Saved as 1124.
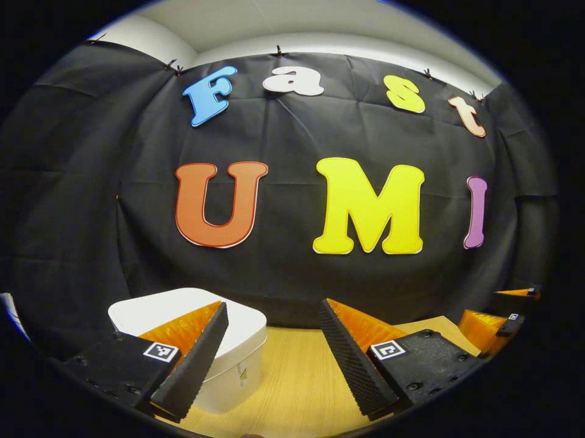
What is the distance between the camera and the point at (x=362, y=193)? 519 mm
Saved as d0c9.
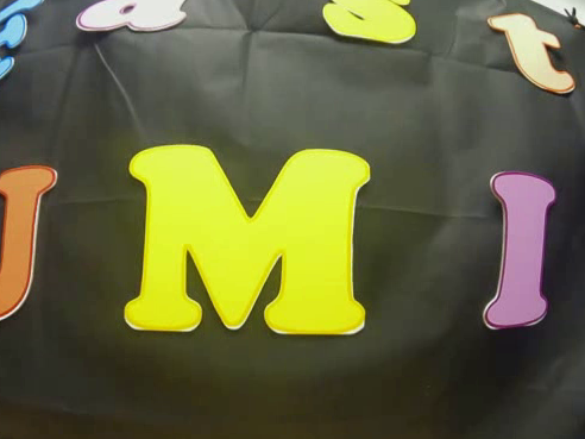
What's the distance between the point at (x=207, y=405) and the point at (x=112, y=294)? 288 mm
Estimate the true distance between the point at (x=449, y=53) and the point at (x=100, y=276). 898 mm
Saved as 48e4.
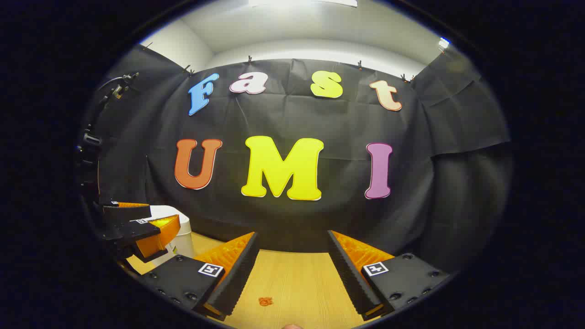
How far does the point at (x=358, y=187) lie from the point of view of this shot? 695 mm
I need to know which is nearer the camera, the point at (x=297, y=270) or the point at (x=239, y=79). the point at (x=297, y=270)
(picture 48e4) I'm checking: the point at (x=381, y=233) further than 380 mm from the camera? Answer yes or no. yes
